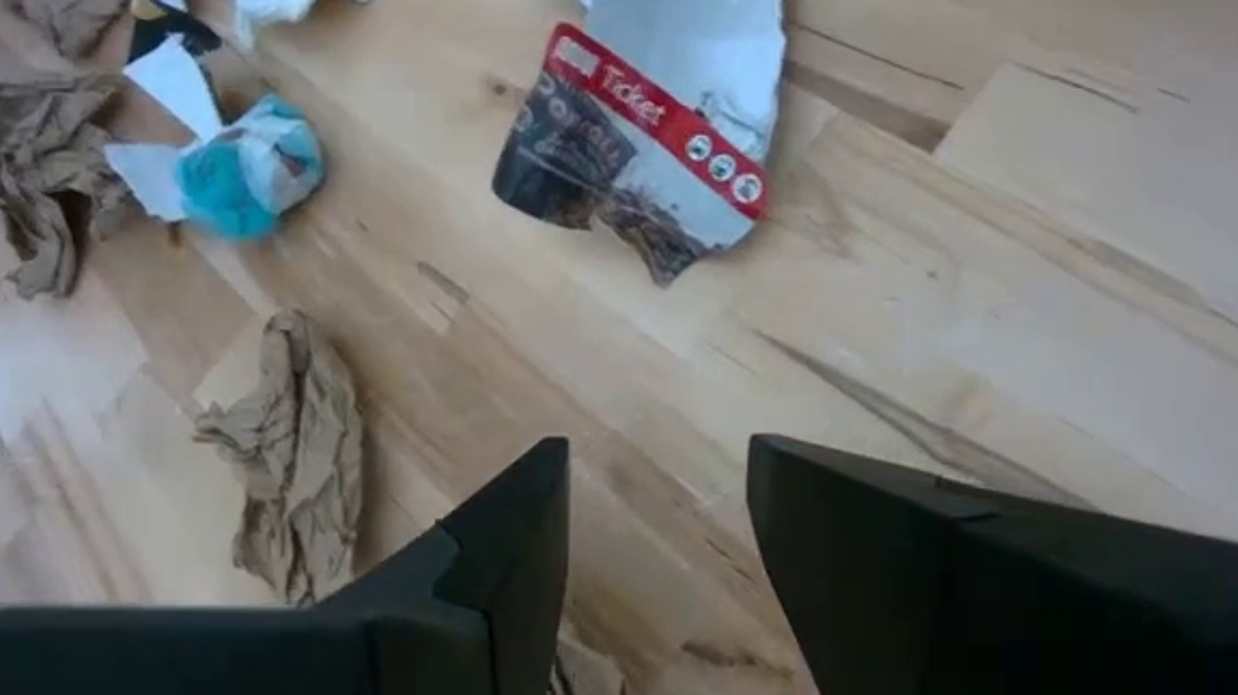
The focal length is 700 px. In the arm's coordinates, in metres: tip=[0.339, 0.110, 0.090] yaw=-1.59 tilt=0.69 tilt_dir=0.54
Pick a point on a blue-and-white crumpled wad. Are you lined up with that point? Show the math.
Blue-and-white crumpled wad: pixel (248, 166)
Spot straight below the gripper: (770, 474)
Gap right in the picture ≈ -0.181 m
Gap up in the picture ≈ 0.115 m
Picture right, in the arm's axes = (cos(yaw), sin(yaw)) = (cos(-1.59), sin(-1.59)) = (-0.019, -1.000)
Picture up, in the arm's axes = (-sin(yaw), cos(yaw)) = (1.000, -0.019)
Move = gap right * picture right + gap up * picture up = -0.181 * (-0.019, -1.000) + 0.115 * (1.000, -0.019) = (0.118, 0.179) m
Goal = tip + move = (0.339, 0.110) + (0.118, 0.179) = (0.457, 0.289) m
Length of the move = sqrt(0.118^2 + 0.179^2) = 0.214 m
Lined up (within 0.02 m)? 0.214 >= 0.02, so no
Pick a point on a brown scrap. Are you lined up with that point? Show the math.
Brown scrap: pixel (300, 457)
Spot straight below the gripper: (770, 474)
Gap right in the picture ≈ -0.154 m
Gap up in the picture ≈ 0.006 m
Picture right, in the arm's axes = (cos(yaw), sin(yaw)) = (cos(-1.59), sin(-1.59)) = (-0.019, -1.000)
Picture up, in the arm's axes = (-sin(yaw), cos(yaw)) = (1.000, -0.019)
Move = gap right * picture right + gap up * picture up = -0.154 * (-0.019, -1.000) + 0.006 * (1.000, -0.019) = (0.009, 0.154) m
Goal = tip + move = (0.339, 0.110) + (0.009, 0.154) = (0.348, 0.264) m
Length of the move = sqrt(0.009^2 + 0.154^2) = 0.154 m
Lined up (within 0.02 m)? 0.154 >= 0.02, so no
